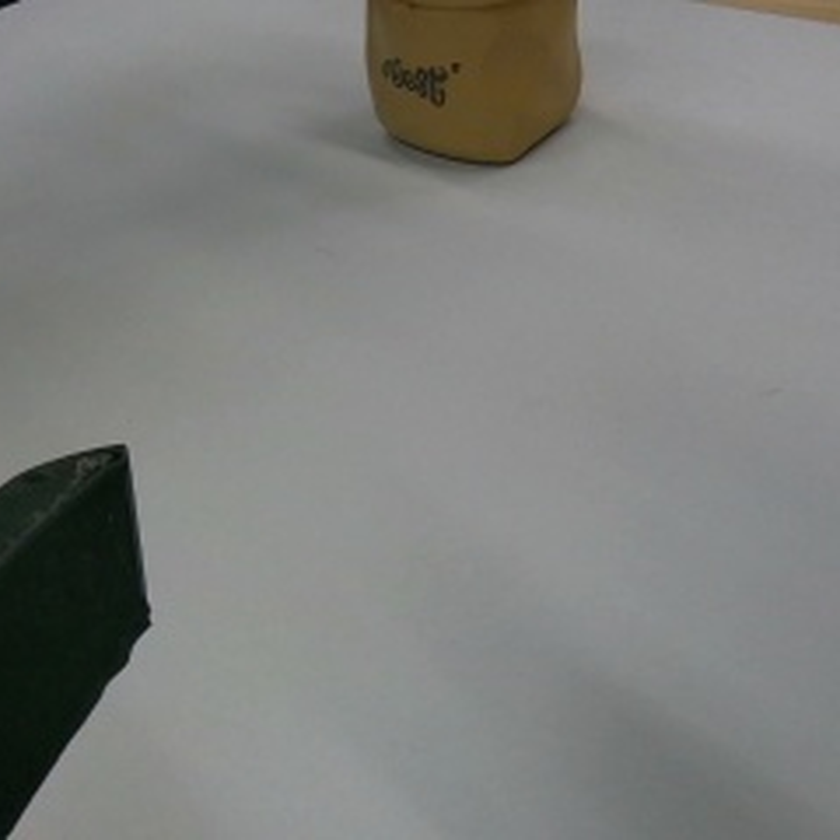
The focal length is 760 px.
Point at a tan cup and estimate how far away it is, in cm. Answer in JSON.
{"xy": [474, 61], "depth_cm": 26.3}
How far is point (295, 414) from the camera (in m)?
0.214
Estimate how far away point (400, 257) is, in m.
0.259
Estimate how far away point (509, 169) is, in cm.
28.8
